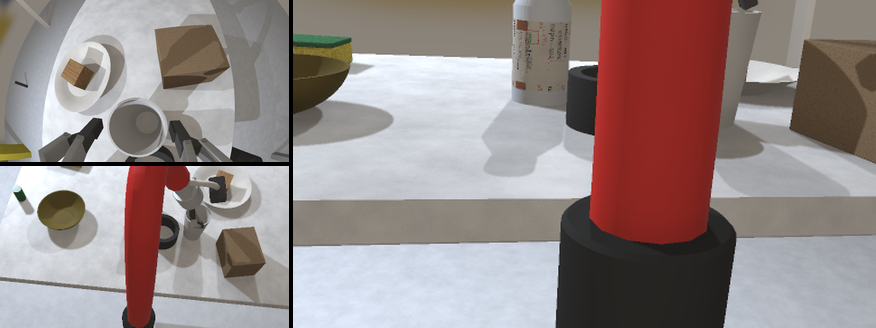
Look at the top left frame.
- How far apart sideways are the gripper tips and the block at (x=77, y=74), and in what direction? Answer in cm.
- Left by 14.8 centimetres
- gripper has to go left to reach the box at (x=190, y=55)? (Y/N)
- N
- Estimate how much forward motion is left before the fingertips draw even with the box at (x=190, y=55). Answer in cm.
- 6.7 centimetres
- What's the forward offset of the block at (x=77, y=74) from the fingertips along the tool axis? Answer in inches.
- 5.1 inches
